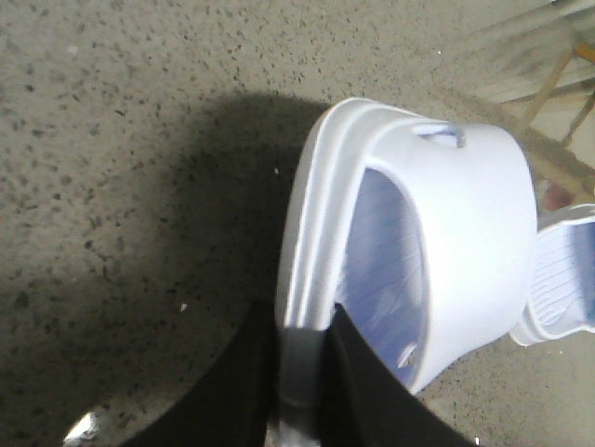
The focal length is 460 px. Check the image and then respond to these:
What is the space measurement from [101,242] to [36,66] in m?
0.049

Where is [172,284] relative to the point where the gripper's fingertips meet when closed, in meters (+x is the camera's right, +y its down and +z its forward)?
(-0.039, -0.008, 0.026)

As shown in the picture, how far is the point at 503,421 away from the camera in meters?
0.329

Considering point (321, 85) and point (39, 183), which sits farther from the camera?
point (321, 85)

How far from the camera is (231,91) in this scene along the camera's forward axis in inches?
6.85

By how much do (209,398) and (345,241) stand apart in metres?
0.049

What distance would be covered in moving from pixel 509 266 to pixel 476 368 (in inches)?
7.26

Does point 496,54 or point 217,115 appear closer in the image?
point 217,115

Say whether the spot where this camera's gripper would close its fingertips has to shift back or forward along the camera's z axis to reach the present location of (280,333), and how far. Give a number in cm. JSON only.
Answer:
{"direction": "back", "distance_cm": 1.8}

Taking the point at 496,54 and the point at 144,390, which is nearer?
the point at 144,390

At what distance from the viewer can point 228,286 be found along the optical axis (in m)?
0.159

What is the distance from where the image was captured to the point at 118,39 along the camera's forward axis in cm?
14.1

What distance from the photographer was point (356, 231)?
0.162 meters

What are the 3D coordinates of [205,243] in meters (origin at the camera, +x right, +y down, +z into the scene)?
(-0.031, 0.013, 0.155)

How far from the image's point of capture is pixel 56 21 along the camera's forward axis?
12.7cm

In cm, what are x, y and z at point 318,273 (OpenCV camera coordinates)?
(0.5, 1.5, 10.3)

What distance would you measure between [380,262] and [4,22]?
134 mm

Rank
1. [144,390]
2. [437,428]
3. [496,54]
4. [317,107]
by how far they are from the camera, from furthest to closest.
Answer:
[496,54]
[317,107]
[144,390]
[437,428]

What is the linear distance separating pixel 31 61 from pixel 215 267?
8.0cm

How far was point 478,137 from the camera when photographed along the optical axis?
0.526ft

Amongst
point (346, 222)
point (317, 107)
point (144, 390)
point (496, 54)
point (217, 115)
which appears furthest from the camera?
point (496, 54)

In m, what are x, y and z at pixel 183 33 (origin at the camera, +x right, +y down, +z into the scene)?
(-0.040, -0.059, 0.160)

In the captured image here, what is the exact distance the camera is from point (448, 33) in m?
0.359

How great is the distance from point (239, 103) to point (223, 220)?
1.83 inches

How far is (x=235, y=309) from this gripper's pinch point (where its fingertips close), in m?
0.049

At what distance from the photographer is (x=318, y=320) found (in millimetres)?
100

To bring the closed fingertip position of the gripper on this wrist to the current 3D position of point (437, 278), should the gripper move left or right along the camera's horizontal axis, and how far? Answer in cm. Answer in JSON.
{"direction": "right", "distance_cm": 4.0}
